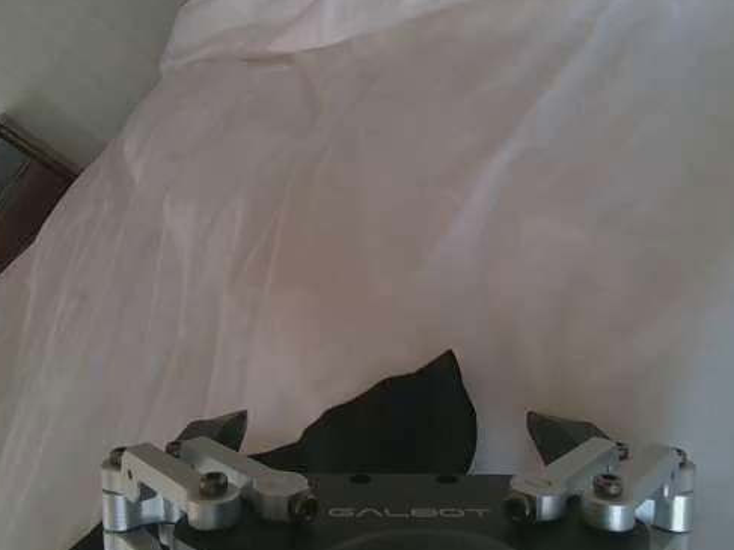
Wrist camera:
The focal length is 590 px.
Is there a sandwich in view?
No
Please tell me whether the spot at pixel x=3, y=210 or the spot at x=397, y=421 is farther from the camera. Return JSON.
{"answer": "spot at pixel x=3, y=210"}
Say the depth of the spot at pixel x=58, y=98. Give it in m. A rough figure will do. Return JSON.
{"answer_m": 3.0}
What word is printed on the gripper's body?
GALBOT
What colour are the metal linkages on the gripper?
Silver
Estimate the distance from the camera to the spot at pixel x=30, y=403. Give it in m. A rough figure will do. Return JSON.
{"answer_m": 0.6}
